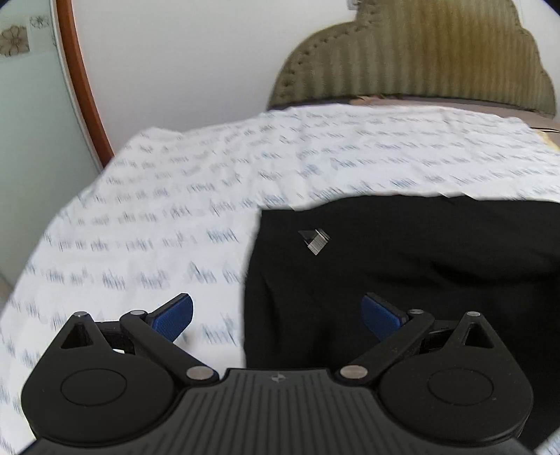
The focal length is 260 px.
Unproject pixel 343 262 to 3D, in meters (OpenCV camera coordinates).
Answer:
(0.058, 0.028, 0.229)

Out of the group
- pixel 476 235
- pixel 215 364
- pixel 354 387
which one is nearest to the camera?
pixel 354 387

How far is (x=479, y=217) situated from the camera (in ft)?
0.811

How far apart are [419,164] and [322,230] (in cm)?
25.0

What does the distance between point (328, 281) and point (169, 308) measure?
14.5 cm

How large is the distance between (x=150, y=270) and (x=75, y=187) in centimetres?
87.8

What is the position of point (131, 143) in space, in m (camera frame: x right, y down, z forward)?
(-0.368, -0.219, 0.552)

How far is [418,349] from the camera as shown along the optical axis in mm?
76

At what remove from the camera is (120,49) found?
71.5 cm

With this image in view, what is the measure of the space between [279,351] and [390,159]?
0.360 metres

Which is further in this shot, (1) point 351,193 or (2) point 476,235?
(1) point 351,193

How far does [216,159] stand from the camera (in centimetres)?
47.0

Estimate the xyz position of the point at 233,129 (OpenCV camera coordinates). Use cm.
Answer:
(-10.7, -23.8, 57.4)

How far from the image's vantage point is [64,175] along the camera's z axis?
73.4cm

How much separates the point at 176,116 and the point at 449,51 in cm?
126.3

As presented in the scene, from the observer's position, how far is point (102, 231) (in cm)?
33.0

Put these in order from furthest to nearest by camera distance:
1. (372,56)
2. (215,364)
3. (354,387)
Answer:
(372,56), (215,364), (354,387)

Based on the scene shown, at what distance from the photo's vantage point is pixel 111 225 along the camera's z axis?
340mm

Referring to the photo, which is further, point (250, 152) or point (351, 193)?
point (250, 152)

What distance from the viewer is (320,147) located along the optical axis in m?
0.456

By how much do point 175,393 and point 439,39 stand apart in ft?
4.450

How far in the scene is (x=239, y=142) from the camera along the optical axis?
0.511 m

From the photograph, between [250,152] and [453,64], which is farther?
[453,64]
